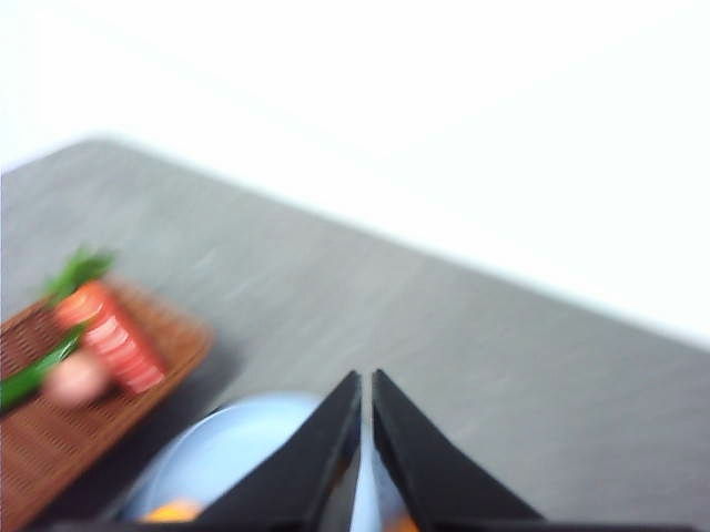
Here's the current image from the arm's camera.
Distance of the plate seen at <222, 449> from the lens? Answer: 0.471 m.
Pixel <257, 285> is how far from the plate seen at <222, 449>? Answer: 0.243 m.
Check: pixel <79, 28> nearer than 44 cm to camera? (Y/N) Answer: N.
